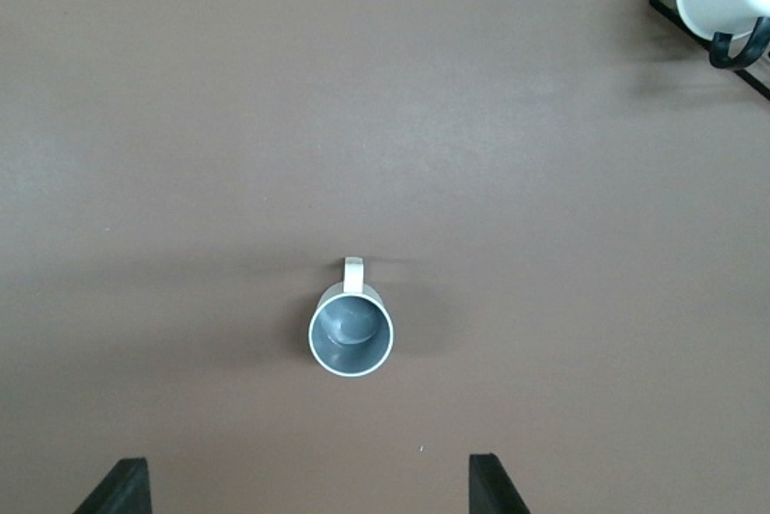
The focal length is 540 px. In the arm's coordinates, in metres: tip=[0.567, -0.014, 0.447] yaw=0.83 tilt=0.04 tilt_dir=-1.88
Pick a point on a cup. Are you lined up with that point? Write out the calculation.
Cup: at (351, 327)
Where the gripper would land: (346, 272)
Gap right in the picture ≈ 0.004 m
Gap up in the picture ≈ -0.067 m
Picture right, in the arm's axes = (cos(yaw), sin(yaw)) = (cos(0.83), sin(0.83)) = (0.675, 0.738)
Picture up, in the arm's axes = (-sin(yaw), cos(yaw)) = (-0.738, 0.675)
Move = gap right × picture right + gap up × picture up = 0.004 × (0.675, 0.738) + (-0.067) × (-0.738, 0.675) = (0.052, -0.042) m
Target = tip + move = (0.567, -0.014) + (0.052, -0.042) = (0.619, -0.056) m
Length of the move = √(0.052² + (-0.042)²) = 0.067 m
Lined up (within 0.02 m)? 0.067 ≥ 0.02, so no
